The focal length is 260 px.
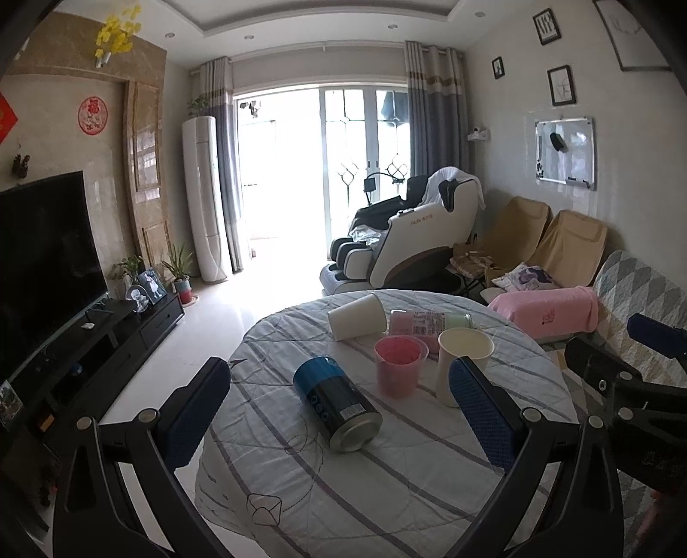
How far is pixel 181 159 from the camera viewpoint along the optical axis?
2206mm

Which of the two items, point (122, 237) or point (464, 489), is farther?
point (122, 237)

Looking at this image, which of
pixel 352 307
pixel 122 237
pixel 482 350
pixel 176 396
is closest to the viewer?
pixel 176 396

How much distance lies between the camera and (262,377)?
0.36 m

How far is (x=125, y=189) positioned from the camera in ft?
4.87

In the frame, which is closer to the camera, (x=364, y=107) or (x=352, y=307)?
(x=352, y=307)

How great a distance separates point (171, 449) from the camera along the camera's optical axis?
56mm

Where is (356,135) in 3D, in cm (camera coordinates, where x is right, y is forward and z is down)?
(21.0, 258.6, -161.1)

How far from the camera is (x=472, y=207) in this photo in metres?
1.91

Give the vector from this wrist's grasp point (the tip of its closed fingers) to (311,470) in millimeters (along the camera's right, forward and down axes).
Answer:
(-27, 96, 163)

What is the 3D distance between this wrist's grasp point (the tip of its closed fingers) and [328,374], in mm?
175

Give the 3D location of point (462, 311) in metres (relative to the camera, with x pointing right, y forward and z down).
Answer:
(0.263, 0.510, 0.061)

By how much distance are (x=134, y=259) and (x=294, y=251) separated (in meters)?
1.95

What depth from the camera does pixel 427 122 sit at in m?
2.22

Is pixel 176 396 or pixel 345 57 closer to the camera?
pixel 176 396

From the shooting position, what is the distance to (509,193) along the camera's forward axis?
1827 millimetres

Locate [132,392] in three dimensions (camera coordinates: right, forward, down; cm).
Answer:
(-119.1, 109.3, 63.9)

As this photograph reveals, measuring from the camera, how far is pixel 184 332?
169.8cm

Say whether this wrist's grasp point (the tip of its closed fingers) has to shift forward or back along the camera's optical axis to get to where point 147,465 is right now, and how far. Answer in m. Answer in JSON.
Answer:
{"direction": "back", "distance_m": 0.089}

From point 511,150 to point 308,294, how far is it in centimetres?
216.4

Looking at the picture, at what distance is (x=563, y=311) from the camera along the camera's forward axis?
2.540ft

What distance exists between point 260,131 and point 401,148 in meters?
1.71

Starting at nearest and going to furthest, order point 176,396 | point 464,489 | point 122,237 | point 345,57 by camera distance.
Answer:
1. point 176,396
2. point 464,489
3. point 122,237
4. point 345,57

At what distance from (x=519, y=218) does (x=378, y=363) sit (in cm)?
197.6

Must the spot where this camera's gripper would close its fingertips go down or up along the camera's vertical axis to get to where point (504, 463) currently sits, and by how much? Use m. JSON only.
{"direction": "down", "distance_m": 0.020}

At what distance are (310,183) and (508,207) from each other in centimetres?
219.0

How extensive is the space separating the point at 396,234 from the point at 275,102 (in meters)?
2.39
